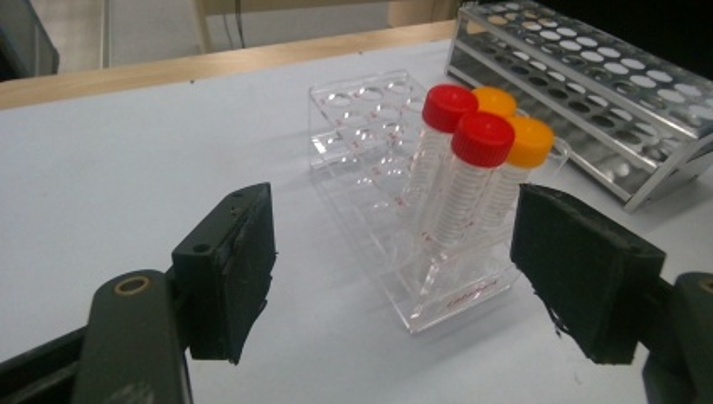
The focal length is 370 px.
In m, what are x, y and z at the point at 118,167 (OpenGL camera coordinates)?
(-0.186, 0.027, -0.283)

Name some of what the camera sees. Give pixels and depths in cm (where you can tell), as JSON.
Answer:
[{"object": "clear acrylic tube rack", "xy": [396, 209]}, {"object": "long metal rack", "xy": [587, 93], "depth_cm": 29.5}]

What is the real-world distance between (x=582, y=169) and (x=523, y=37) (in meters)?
0.132

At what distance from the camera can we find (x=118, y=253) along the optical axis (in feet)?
0.753

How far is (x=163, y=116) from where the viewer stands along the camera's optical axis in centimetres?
33.2

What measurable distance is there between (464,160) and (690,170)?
27.3cm

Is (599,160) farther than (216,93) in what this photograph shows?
No

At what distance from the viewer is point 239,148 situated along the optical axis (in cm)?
30.9

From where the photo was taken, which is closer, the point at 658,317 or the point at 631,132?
the point at 658,317

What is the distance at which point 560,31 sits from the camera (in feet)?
1.145

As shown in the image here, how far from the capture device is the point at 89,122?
0.319 metres

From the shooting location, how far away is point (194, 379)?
0.597 feet

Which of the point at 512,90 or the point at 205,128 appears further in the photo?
the point at 512,90

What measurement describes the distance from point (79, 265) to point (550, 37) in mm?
415

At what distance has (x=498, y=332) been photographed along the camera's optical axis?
0.692ft

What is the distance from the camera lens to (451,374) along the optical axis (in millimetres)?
193

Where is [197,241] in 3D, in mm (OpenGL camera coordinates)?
(-30, -8, -70)

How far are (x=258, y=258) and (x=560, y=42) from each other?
358 mm
